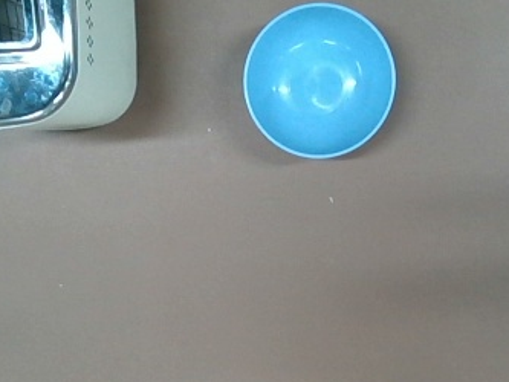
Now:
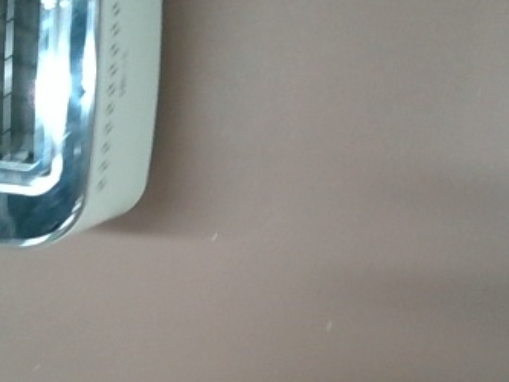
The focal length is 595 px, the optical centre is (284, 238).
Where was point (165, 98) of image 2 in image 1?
[144, 3]
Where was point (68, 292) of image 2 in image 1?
[78, 207]
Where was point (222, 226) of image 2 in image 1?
[215, 120]
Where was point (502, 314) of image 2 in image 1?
[497, 166]
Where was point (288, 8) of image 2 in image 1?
out of view
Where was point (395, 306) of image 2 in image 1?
[392, 173]
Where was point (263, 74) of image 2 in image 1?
out of view
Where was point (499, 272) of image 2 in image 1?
[488, 125]
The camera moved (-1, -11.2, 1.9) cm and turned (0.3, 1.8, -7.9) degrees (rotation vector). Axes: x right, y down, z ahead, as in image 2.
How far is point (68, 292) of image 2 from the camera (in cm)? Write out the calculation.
In image 1: (78, 207)
Lens distortion: small
Corrected for the turn = (78, 207) rotated by (-0.3, -1.8, 7.9) degrees = (63, 180)
Parallax in y = 180 - 292 = -112 px
Pixels from centre = 180 - 238 = -58 px
Depth = (focal length * move down - pixels from centre * move ahead) / parallax = (595 * (-11.2) - (-58) * 1.9) / (-112) = (-6664 - (-110.2)) / (-112) = -6553.8 / (-112) = 58.5 cm
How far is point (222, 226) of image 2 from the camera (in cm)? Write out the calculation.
In image 1: (215, 120)
Lens distortion: small
Corrected for the turn = (215, 120) rotated by (-0.3, -1.8, 7.9) degrees = (213, 113)
Parallax in y = 113 - 226 = -113 px
Pixels from centre = 113 - 238 = -125 px
Depth = (focal length * move down - pixels from centre * move ahead) / parallax = (595 * (-11.2) - (-125) * 1.9) / (-113) = (-6664 - (-237.5)) / (-113) = -6426.5 / (-113) = 56.9 cm
